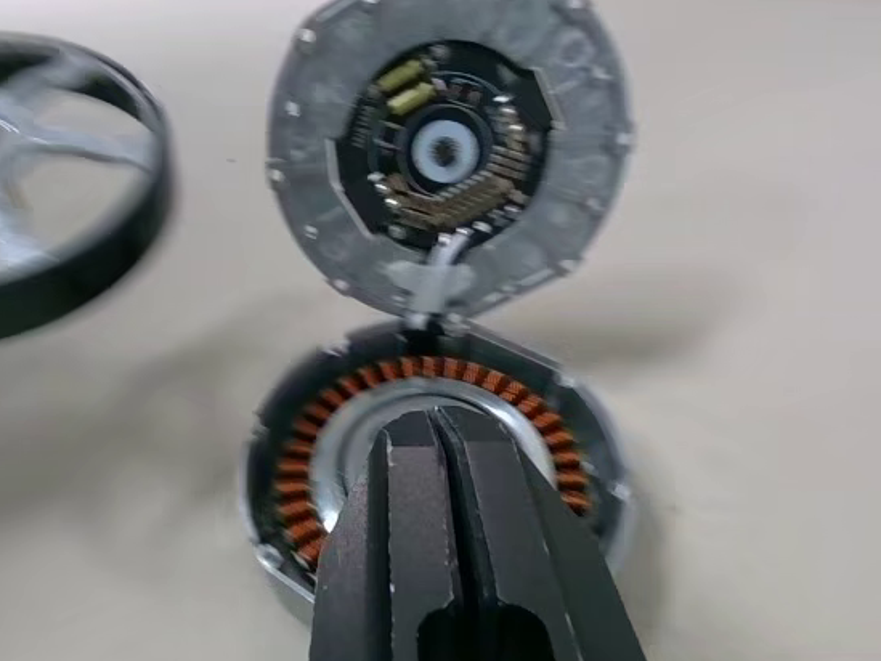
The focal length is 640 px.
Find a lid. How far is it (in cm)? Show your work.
Position in the image: (451, 122)
Opposite edges: (270, 149), (629, 149)
Span in pixels = 629 − 270 = 359 px
Actual span ≈ 9.1 cm
Depth = focal length × actual span / span in pixels = 640 × 9.1 / 359 = 16.2 cm
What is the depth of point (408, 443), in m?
0.081
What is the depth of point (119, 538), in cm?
17.7
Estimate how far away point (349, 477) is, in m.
0.158
